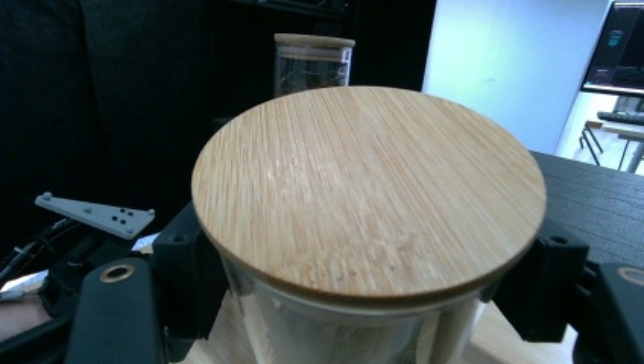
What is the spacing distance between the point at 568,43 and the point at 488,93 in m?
0.359

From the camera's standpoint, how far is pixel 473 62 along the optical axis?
1635 millimetres

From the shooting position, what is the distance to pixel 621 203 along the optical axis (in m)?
0.210

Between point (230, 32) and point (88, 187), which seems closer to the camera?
point (88, 187)

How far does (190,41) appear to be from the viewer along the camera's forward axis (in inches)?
44.29

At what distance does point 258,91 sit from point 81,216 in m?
1.208

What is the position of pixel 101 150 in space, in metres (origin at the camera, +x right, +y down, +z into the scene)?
(-0.711, -0.099, 1.060)

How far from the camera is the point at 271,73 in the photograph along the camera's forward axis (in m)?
1.395

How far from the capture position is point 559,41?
141.6 centimetres

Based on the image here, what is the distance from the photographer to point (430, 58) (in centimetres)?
173.4

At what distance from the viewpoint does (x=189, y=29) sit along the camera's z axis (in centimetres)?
110.8

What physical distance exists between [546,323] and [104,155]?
125.7 cm

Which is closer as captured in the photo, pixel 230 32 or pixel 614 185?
pixel 614 185

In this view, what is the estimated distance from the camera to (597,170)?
0.277m

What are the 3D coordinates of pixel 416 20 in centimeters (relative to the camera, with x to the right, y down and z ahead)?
(41.4, -69.6, 141.8)

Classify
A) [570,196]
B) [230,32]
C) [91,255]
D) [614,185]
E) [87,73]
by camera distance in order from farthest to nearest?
[230,32] → [87,73] → [91,255] → [614,185] → [570,196]

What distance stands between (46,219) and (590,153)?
4388 millimetres

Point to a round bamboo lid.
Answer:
(368, 188)
